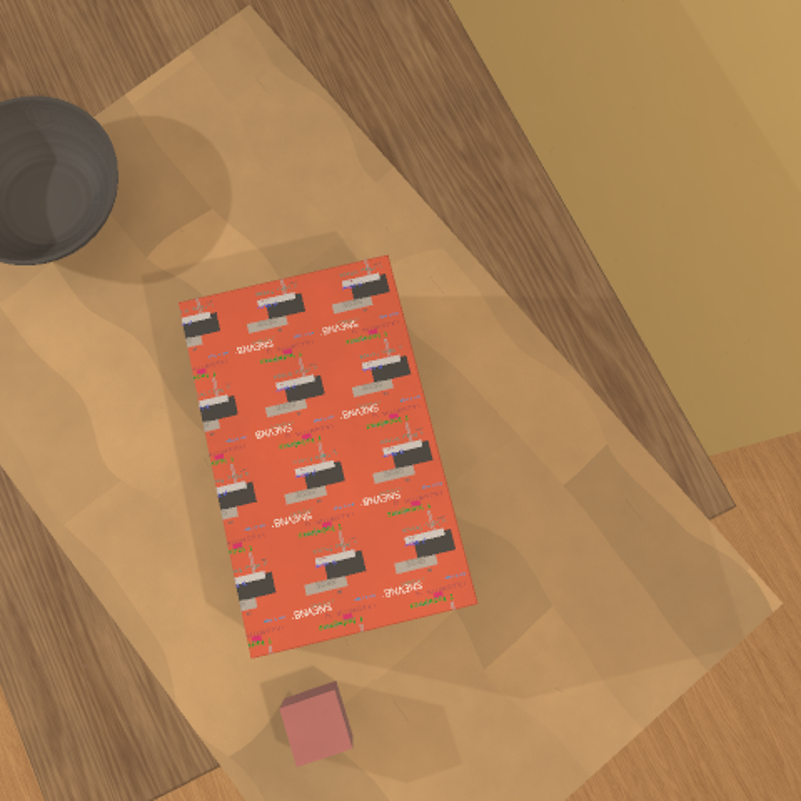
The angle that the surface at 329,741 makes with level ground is 0 deg.
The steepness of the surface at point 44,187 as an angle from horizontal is 0 deg.
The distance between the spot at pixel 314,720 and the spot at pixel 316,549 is 0.117 metres.
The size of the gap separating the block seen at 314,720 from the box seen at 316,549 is 0.035 metres.
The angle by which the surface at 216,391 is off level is 0 deg.
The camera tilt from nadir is 11 deg.
